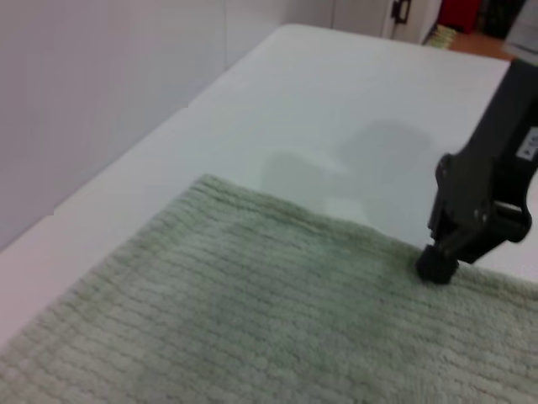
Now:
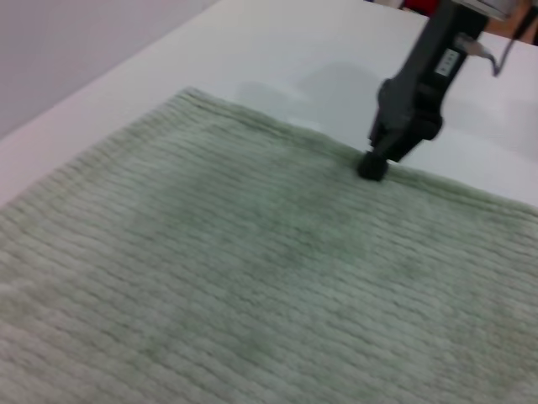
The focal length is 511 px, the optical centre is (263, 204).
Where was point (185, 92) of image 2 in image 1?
[201, 181]
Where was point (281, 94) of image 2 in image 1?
[314, 171]
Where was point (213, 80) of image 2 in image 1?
[235, 159]
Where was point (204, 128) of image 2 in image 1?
[225, 228]
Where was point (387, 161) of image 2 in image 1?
[456, 261]
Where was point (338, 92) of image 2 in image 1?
[382, 161]
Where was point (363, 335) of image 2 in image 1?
out of view
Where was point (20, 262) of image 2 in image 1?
out of view
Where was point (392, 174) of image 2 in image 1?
[463, 278]
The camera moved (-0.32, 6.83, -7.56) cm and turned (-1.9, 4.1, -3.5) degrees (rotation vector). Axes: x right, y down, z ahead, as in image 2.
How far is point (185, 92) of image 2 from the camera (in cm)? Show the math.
Same point in image 1: (201, 181)
Lens distortion: small
Corrected for the turn = (201, 181) rotated by (1.9, -4.1, 3.5) degrees = (165, 159)
Disparity in y = 159 − 92 = 67 px
Pixels from centre = 159 − 204 = -45 px
Depth = (focal length × move down − pixels from centre × move ahead) ÷ disparity = (511 × 6.83 − (-45) × (-7.56)) ÷ 67 = (3490.13 − 340.2) ÷ 67 = 3149.93 ÷ 67 = 47.0 cm
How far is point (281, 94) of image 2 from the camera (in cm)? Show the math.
Same point in image 1: (314, 171)
Lens distortion: small
Corrected for the turn = (314, 171) rotated by (1.9, -4.1, 3.5) degrees = (280, 156)
Disparity in y = 156 − 94 = 62 px
Pixels from centre = 156 − 204 = -48 px
Depth = (focal length × move down − pixels from centre × move ahead) ÷ disparity = (511 × 6.83 − (-48) × (-7.56)) ÷ 62 = (3490.13 − 362.88) ÷ 62 = 3127.25 ÷ 62 = 50.4 cm
